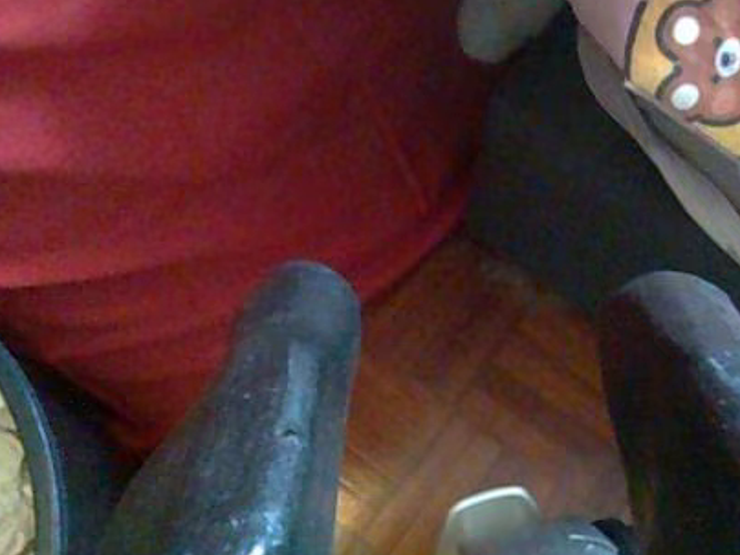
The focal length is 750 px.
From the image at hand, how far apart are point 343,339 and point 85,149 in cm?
27.5

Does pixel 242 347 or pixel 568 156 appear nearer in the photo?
pixel 242 347

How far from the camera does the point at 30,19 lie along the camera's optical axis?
0.267 m

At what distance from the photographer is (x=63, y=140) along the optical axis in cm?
31.6

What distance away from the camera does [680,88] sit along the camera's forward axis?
0.257 m

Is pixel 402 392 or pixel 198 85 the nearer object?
pixel 198 85

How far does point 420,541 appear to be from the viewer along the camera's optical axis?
559 millimetres

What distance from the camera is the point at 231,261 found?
17.81 inches

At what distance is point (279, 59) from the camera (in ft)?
1.272

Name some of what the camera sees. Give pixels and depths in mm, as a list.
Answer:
- wooden floor [455, 383]: 598 mm

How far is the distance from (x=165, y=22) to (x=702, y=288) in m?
0.281

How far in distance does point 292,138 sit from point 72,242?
0.136m

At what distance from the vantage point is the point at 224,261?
0.447m

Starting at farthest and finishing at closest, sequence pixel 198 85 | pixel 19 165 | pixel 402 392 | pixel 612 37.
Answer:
pixel 402 392, pixel 198 85, pixel 19 165, pixel 612 37

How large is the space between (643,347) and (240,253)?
0.383 metres

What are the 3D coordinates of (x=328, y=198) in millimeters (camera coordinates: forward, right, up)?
(492, -27, 52)

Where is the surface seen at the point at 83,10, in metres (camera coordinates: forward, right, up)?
(0.280, -0.106, 0.100)

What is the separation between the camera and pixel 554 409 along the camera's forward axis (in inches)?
23.14
